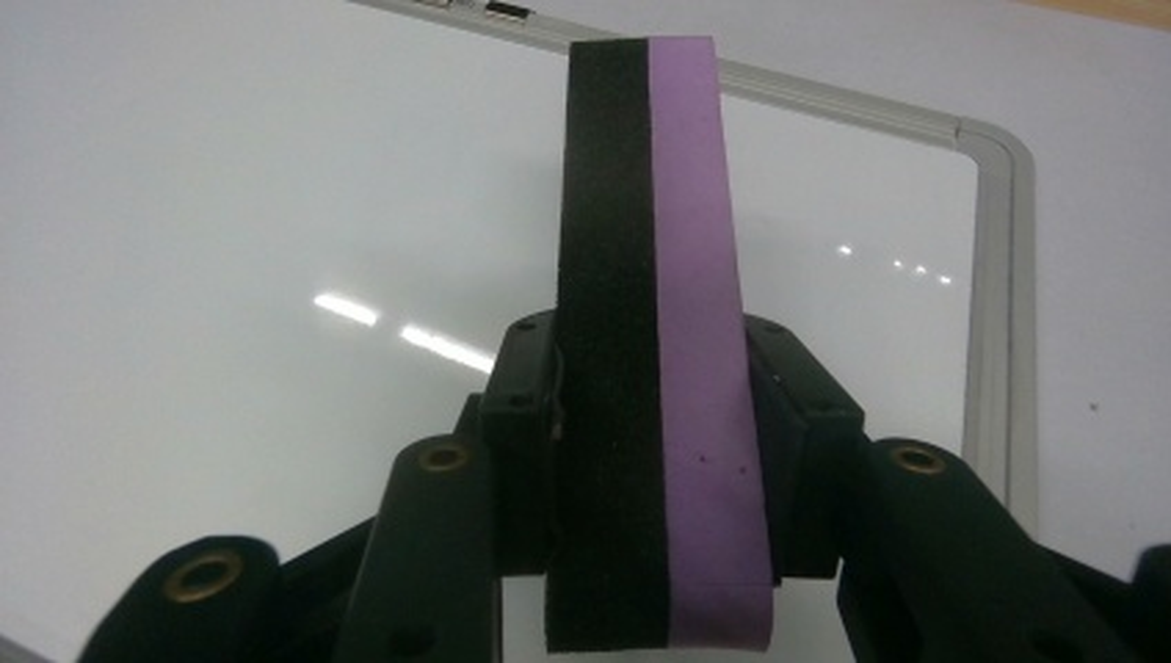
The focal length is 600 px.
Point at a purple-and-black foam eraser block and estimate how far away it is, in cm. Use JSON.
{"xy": [661, 567], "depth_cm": 7.7}
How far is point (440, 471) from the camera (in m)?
0.068
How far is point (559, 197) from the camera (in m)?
0.199
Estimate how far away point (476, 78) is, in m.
0.226
